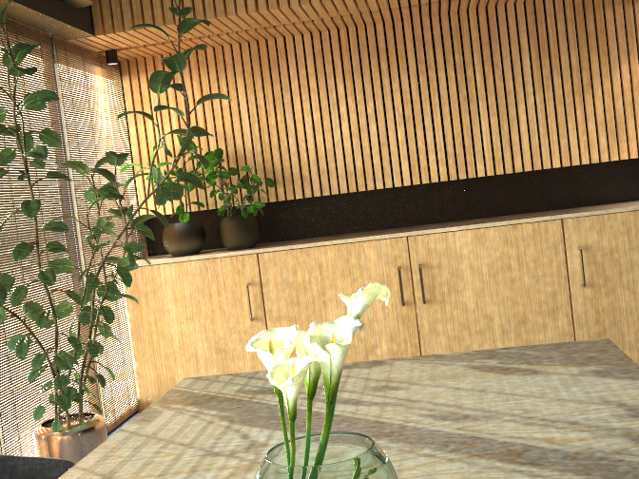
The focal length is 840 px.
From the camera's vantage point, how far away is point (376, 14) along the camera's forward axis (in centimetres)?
689

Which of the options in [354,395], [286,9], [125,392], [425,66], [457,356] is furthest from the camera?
[425,66]

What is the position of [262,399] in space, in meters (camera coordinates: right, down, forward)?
(-0.21, 0.59, 3.14)

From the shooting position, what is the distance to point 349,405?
2.90 meters

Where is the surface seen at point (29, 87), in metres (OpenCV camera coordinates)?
(-2.00, -1.05, 5.85)

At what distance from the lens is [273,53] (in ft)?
24.3

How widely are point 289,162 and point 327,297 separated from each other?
1346 millimetres

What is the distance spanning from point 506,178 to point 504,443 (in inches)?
211

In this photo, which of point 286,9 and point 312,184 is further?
point 312,184

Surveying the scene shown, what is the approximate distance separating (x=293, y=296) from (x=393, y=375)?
3.70 meters

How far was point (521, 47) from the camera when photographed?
7.13 m

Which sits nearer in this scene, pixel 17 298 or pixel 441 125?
pixel 17 298

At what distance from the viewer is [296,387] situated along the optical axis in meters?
1.57

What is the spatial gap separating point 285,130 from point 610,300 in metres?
3.09

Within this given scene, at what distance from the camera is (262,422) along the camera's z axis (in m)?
2.82

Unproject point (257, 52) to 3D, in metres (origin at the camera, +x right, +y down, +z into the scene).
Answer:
(-0.55, -1.65, 7.44)

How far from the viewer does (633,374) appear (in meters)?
2.83

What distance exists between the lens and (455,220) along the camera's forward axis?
7505mm

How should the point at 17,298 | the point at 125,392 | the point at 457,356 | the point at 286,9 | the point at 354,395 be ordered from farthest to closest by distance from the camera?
the point at 125,392 > the point at 286,9 > the point at 17,298 > the point at 457,356 > the point at 354,395

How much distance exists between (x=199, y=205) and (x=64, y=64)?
5.63ft

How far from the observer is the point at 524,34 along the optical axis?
712 centimetres

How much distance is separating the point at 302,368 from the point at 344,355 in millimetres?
87

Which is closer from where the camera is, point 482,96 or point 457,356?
point 457,356
